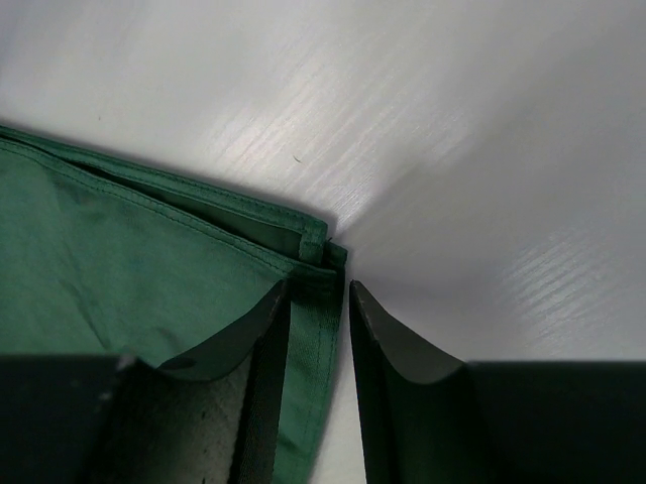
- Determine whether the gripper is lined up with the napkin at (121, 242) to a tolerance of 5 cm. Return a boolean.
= False
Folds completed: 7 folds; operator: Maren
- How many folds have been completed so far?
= 7 folds have been completed so far.
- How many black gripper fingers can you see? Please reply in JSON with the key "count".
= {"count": 2}
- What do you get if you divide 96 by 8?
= Dividing 96 by 8 gives 12.
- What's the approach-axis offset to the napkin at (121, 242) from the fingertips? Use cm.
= 3.5
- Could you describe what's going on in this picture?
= A piece of dark green fabric with stitched hems lies folded on a pale, smooth surface. Two black gripper fingers reach in from the bottom of the view, close to a corner of the fabric.
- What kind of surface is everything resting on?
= A smooth, pale grey surface
